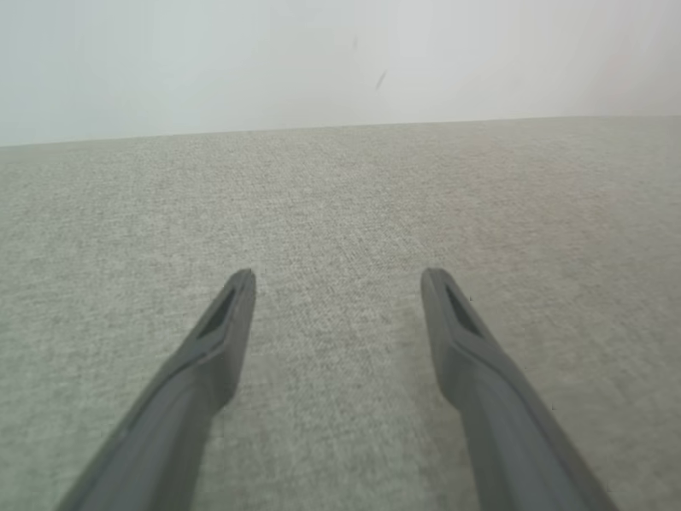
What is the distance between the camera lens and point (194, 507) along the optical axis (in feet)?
0.246

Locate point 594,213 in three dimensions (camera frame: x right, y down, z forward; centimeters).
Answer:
(11.1, -1.9, 18.3)

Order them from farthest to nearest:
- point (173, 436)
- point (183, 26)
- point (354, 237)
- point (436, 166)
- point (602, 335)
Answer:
1. point (183, 26)
2. point (436, 166)
3. point (354, 237)
4. point (602, 335)
5. point (173, 436)

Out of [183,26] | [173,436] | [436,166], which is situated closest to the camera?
[173,436]

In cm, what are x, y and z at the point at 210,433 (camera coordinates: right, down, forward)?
(-2.8, 3.8, 8.7)

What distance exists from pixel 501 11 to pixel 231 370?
1.715ft

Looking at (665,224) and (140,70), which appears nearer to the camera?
(665,224)

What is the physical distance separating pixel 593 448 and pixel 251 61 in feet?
1.389

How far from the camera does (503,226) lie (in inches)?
6.56

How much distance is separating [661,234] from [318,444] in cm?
16.8

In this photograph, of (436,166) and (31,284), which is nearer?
(31,284)

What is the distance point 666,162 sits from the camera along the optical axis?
25.5cm

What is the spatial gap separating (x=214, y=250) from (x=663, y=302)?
147mm

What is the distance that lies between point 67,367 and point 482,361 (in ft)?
0.316

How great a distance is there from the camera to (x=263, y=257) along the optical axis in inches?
5.43

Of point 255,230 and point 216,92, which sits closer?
point 255,230

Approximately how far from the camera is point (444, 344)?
3.46 inches

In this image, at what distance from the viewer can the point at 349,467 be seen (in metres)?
0.084

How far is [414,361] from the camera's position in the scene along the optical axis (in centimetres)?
10.6

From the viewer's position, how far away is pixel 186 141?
239 mm

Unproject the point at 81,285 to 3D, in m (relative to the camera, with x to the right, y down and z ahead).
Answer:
(-0.077, 0.009, 0.121)

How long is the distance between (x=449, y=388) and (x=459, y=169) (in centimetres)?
15.3

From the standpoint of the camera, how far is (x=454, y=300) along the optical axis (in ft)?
0.320
